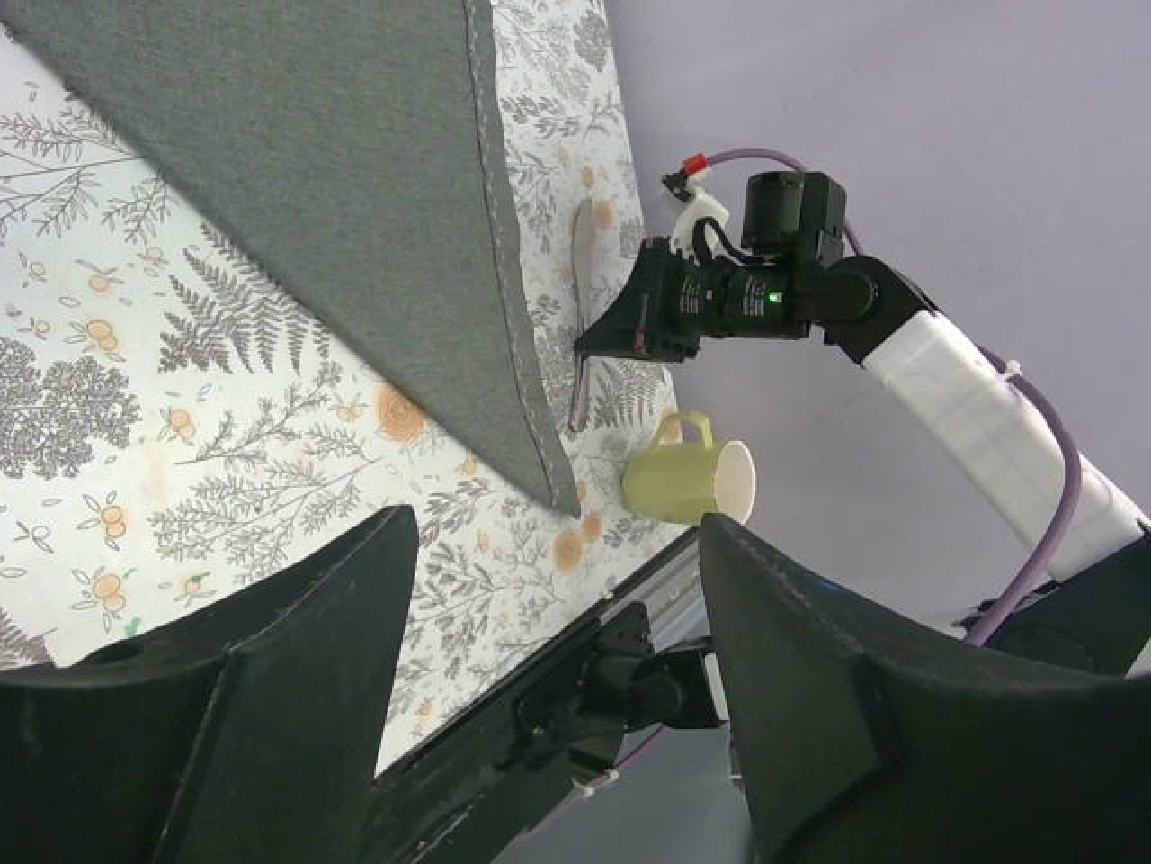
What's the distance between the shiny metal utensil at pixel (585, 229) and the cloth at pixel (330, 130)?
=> The actual distance between the shiny metal utensil at pixel (585, 229) and the cloth at pixel (330, 130) is close to 0.28 meters.
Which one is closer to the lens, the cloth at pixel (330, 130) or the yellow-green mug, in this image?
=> Looking at the cloth at pixel (330, 130) and the yellow-green mug, the camera sits closer to the cloth.
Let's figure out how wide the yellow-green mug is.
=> The yellow-green mug is roughly 0.12 meters across.
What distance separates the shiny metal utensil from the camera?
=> Seen from the camera, the shiny metal utensil lies at a depth of 0.68 meters.
